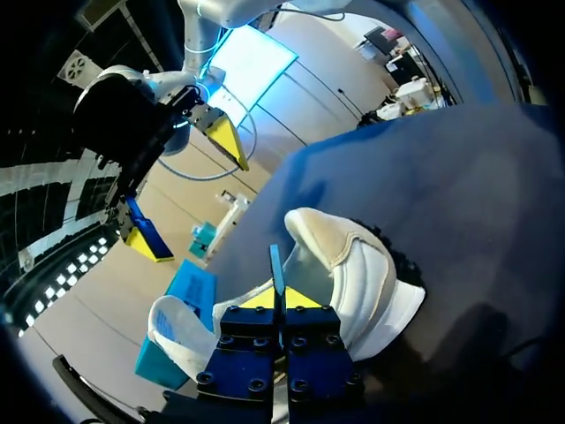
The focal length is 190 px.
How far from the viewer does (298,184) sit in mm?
538

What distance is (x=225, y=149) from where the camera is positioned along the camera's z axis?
11.2cm

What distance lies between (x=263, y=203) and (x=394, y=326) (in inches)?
25.97

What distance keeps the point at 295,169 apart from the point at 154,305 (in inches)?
24.92

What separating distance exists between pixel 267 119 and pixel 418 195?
206.7 centimetres

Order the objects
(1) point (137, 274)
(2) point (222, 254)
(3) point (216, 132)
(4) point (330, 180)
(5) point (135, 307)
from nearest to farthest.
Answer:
(3) point (216, 132) → (4) point (330, 180) → (2) point (222, 254) → (5) point (135, 307) → (1) point (137, 274)

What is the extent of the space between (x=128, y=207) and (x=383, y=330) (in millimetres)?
223

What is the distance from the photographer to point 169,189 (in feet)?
6.634

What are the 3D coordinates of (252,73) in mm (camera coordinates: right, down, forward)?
(-240, -1188, 1210)

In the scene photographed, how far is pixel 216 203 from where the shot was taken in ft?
7.120

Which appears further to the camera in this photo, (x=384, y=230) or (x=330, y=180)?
(x=330, y=180)

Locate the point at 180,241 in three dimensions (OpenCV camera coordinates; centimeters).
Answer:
(-136.9, 34.2, 227.5)

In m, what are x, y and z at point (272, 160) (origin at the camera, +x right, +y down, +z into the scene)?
(-0.099, -0.648, 2.092)

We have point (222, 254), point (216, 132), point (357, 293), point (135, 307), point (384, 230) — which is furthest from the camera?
point (135, 307)

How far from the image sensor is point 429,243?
0.440ft

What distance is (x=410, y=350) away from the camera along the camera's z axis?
89mm

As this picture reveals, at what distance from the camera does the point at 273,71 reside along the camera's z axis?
3.905 ft

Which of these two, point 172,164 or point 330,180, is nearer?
point 330,180

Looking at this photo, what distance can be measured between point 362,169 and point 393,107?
6.840 ft

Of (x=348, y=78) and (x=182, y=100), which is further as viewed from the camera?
(x=348, y=78)

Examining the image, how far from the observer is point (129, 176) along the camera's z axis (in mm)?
130

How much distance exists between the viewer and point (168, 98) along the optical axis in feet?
0.380

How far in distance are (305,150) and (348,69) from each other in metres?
2.138
